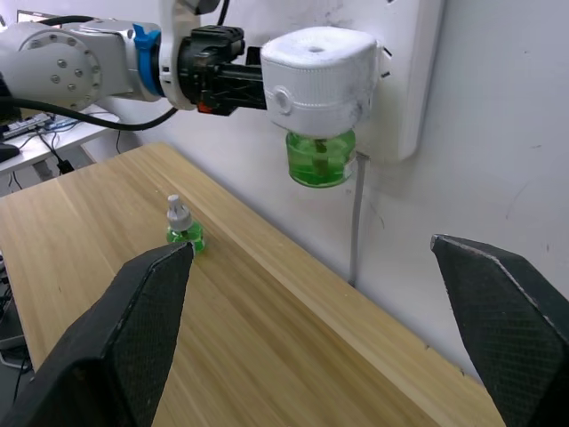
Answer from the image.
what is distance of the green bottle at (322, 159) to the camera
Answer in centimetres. Approx. 20.0 centimetres
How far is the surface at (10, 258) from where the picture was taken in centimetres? Approx. 42.3 centimetres
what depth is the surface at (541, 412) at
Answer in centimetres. Approx. 6.1 centimetres
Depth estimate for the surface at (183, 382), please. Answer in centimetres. Approx. 29.0 centimetres
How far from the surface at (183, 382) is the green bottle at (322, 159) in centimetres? Approx. 22.5 centimetres
